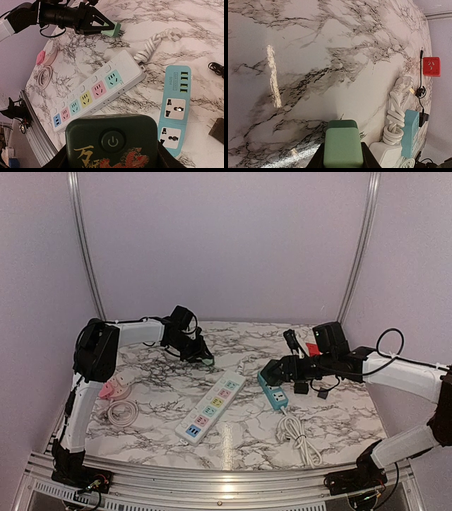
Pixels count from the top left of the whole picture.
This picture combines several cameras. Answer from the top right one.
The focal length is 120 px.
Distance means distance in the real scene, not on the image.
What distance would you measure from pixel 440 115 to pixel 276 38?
757 millimetres

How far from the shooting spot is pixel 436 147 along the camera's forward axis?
0.515 m

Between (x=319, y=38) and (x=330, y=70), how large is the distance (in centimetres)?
3.2

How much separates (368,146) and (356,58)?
0.428 ft

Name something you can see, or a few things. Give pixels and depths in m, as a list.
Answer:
- light green plug (343, 147): 0.074 m

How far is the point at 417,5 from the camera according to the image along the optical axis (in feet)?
1.104

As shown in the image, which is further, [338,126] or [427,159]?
[427,159]

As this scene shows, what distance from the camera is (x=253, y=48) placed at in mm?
68

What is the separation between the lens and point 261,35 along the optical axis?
0.232 ft

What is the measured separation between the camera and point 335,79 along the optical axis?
0.118 metres

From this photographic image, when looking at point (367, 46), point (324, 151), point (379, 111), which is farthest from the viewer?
point (379, 111)

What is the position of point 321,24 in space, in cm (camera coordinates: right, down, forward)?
(-2.0, -5.9, 10.2)

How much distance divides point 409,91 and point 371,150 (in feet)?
0.561

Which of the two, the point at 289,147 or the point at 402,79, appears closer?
the point at 289,147

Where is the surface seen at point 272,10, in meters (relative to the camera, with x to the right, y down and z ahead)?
(-0.057, -0.063, 0.072)

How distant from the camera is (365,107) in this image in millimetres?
149

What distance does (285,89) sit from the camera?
8.8cm

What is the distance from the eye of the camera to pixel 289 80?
90mm
